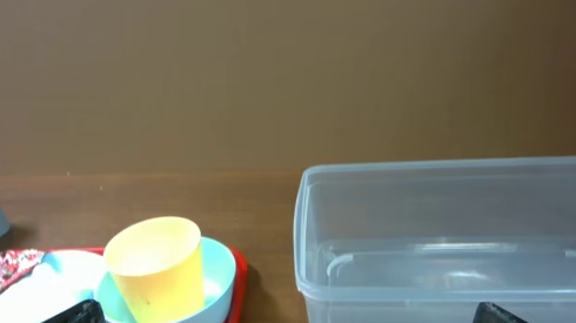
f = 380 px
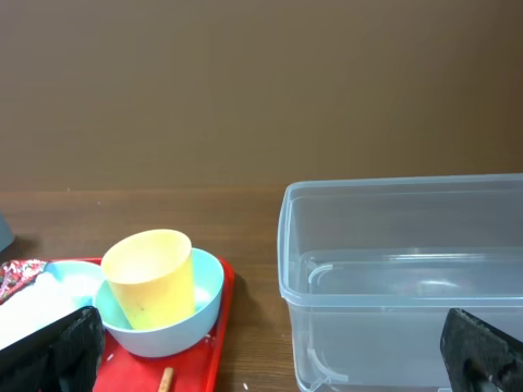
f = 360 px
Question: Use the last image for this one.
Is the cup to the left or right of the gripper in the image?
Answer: Left.

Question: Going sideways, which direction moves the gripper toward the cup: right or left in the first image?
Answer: Left.

